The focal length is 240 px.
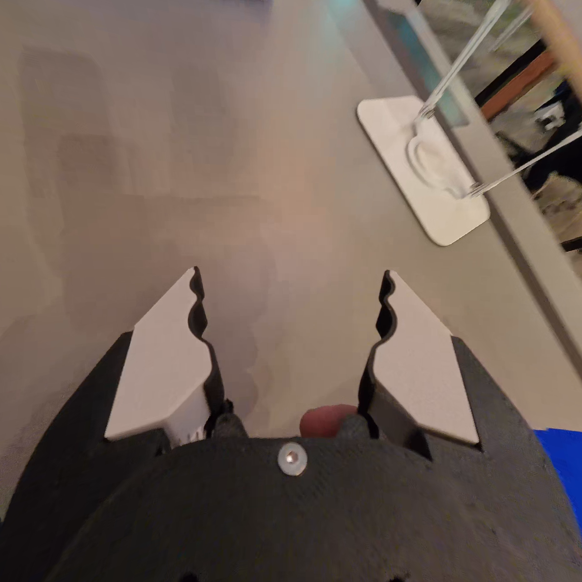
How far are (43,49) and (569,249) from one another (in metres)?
2.225

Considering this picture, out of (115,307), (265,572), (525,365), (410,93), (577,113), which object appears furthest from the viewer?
(577,113)

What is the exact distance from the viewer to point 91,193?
0.578 feet

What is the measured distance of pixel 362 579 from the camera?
3.6cm

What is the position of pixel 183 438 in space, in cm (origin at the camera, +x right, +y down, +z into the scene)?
(-2.9, 3.9, 6.5)

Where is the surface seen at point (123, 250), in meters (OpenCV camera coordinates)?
(-0.120, -0.029, 0.174)

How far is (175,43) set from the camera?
0.790 ft

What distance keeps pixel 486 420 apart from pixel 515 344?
36.7 cm

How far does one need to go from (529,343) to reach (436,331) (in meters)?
0.381

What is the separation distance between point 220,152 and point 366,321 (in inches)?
8.34

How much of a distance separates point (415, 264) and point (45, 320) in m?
0.334

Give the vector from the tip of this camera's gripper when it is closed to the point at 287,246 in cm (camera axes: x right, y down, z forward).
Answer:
(-0.4, -2.7, 7.7)

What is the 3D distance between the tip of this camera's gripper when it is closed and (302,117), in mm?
228

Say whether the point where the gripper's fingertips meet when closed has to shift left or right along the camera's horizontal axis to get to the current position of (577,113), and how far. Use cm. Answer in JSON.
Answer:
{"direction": "right", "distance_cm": 161.8}

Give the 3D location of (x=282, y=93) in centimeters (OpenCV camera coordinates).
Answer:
(-1.0, -22.8, 28.2)

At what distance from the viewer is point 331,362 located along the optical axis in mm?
215

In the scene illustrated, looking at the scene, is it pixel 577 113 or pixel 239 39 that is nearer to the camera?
pixel 239 39

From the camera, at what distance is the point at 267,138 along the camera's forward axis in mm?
255

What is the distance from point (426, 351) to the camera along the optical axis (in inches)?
3.12

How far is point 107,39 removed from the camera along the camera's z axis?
21.4 cm

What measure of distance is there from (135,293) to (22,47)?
20.9 centimetres

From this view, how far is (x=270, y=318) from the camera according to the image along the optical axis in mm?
204

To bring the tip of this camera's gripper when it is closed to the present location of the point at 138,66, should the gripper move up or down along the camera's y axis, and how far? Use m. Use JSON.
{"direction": "up", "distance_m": 0.186}

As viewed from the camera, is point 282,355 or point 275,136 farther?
point 275,136

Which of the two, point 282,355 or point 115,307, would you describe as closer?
point 115,307

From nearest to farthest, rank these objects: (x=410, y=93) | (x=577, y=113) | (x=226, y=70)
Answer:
(x=226, y=70)
(x=410, y=93)
(x=577, y=113)

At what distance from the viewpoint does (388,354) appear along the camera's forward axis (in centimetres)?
7.8
